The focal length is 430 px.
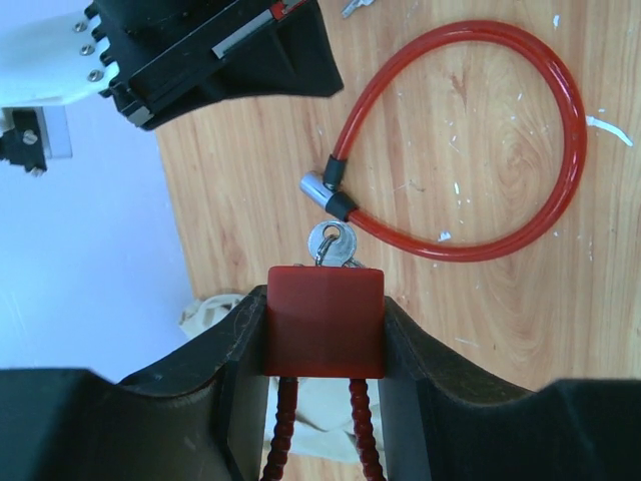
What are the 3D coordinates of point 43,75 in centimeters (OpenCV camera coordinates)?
(-11.7, -6.9, 18.3)

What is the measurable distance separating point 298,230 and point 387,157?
150 mm

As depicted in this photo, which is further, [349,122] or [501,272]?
[349,122]

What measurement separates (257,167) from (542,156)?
0.31 m

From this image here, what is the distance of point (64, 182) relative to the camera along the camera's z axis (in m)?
0.58

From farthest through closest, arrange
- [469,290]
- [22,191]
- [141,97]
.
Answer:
[22,191], [469,290], [141,97]

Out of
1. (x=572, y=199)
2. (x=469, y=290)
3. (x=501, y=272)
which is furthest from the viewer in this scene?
(x=469, y=290)

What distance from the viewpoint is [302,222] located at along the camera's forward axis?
0.48 m

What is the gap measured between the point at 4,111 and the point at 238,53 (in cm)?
10.2

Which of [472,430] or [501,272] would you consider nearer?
[472,430]

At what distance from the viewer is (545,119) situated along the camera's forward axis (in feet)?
0.91

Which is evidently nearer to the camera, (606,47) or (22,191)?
(606,47)

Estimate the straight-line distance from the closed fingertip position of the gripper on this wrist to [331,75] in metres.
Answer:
0.15

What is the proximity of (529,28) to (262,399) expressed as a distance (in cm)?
27.6

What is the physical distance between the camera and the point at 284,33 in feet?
0.68

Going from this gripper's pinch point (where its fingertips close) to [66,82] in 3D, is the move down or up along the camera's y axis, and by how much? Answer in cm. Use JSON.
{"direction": "up", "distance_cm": 8.6}

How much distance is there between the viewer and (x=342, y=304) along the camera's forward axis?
11.8cm

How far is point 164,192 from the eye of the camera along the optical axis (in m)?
0.69

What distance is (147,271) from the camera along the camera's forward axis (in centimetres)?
67.4

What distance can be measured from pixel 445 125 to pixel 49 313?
0.56 metres

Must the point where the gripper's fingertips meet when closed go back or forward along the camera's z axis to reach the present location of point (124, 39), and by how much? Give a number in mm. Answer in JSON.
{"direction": "forward", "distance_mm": 29}

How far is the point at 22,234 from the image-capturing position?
0.56 m

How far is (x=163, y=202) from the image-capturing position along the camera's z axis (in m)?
0.68

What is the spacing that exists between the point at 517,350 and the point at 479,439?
0.32 meters

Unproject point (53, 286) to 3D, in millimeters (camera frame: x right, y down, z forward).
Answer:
(-360, 62, 584)

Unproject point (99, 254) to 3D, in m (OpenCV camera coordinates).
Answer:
(-0.316, 0.020, 0.622)

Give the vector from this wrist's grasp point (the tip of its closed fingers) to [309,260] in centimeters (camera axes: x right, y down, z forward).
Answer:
(-1.4, 0.2, 33.5)
